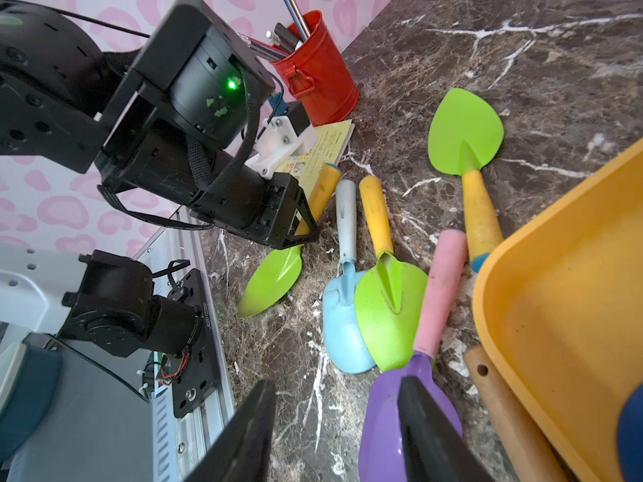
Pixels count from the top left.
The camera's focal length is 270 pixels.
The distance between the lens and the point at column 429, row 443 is 6.8 centimetres.
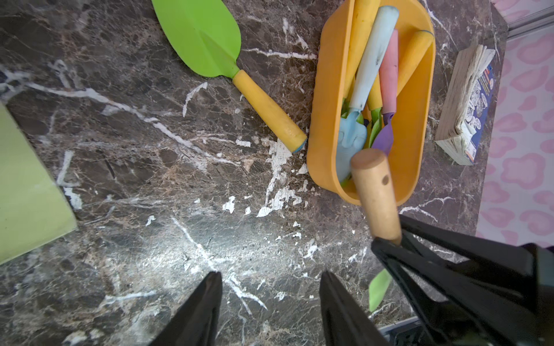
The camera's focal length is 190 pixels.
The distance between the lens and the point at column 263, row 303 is 25.7 centimetres.
